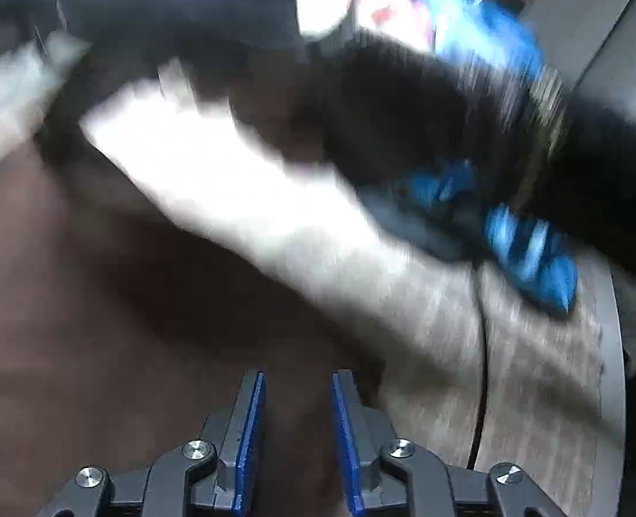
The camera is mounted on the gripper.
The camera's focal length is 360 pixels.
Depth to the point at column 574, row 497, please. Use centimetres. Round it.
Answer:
19 centimetres
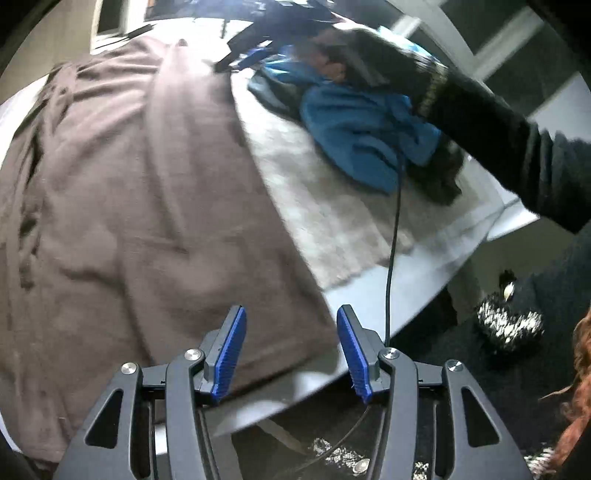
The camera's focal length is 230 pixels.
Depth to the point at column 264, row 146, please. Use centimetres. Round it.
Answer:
22 centimetres
